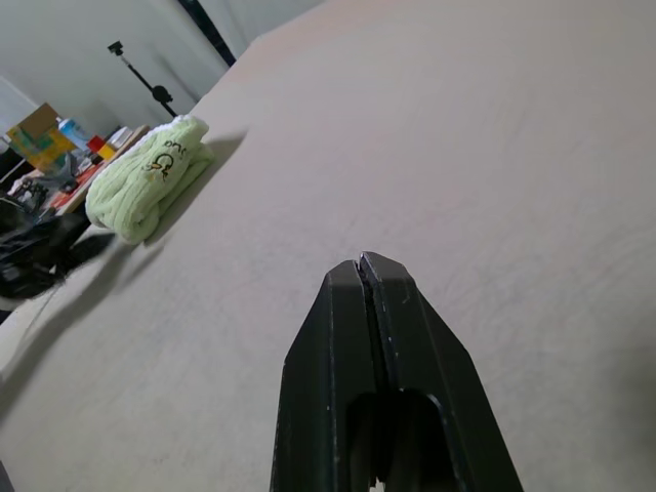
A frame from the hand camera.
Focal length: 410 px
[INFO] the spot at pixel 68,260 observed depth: 18.4 inches
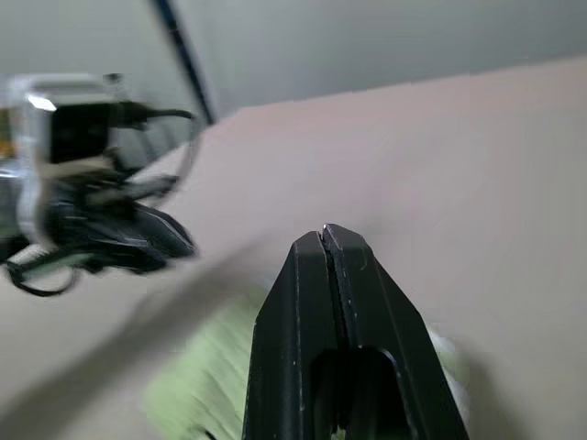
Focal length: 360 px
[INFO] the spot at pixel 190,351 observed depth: 10.8 inches
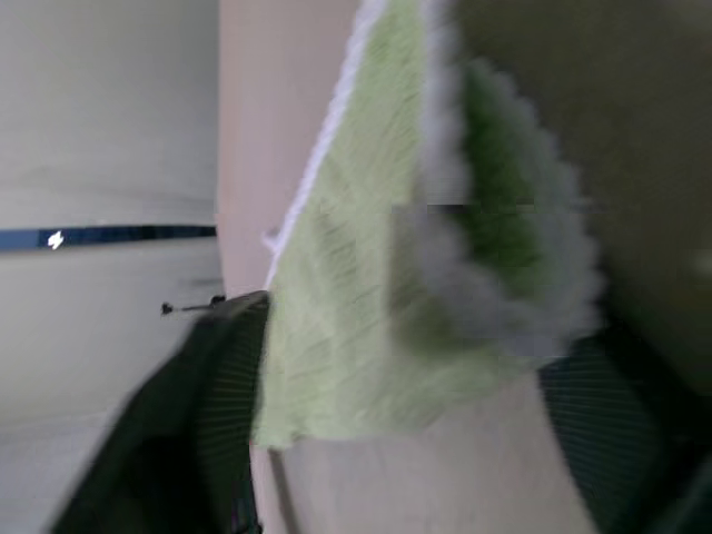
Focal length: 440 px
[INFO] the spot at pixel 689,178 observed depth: 2.7 inches
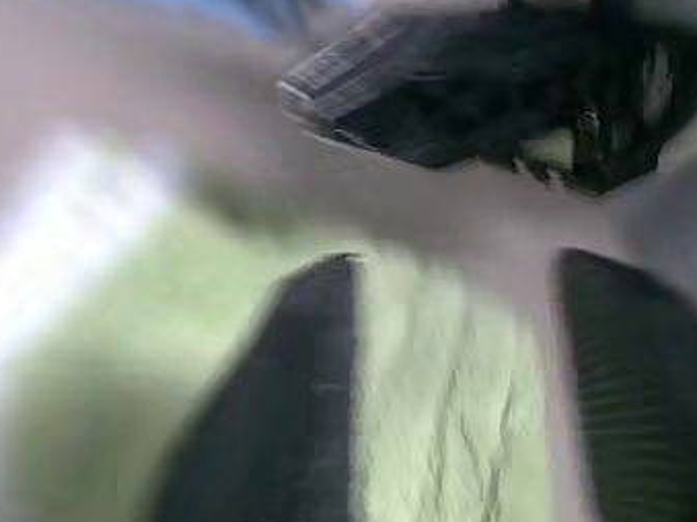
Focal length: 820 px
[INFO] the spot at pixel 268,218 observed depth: 9.2 inches
